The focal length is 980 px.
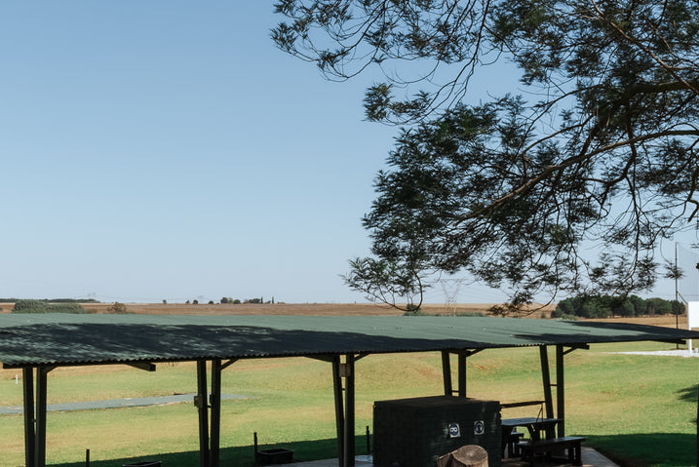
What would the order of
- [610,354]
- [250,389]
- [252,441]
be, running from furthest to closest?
1. [610,354]
2. [250,389]
3. [252,441]

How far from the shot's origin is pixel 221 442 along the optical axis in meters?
23.8

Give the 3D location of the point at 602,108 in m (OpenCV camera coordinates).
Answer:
(3.21, -1.58, 12.81)

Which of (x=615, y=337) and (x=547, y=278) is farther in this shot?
(x=615, y=337)

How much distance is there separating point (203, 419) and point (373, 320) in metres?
9.48

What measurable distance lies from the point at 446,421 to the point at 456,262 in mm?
2467

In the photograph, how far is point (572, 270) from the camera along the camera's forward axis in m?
13.9

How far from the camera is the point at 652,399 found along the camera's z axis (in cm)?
3142

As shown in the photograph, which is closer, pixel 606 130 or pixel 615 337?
pixel 606 130

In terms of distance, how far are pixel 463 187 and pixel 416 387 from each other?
2667 centimetres

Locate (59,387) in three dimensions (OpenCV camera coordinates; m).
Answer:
(-11.75, 6.25, 38.66)

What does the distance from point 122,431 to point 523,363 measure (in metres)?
25.3

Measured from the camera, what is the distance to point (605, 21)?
39.6ft

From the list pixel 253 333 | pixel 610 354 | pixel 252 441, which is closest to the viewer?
pixel 253 333

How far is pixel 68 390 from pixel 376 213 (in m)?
27.4

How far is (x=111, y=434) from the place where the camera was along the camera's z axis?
24.6 m

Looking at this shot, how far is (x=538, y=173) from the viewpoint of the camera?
12.9 metres

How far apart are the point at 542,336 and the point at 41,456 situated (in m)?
10.1

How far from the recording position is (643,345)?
53973 millimetres

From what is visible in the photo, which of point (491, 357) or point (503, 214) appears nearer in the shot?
point (503, 214)

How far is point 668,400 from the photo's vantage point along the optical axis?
3088 centimetres

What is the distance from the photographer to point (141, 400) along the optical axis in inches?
1320

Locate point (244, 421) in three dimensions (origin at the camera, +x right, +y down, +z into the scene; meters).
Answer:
(-3.09, 5.50, 28.21)
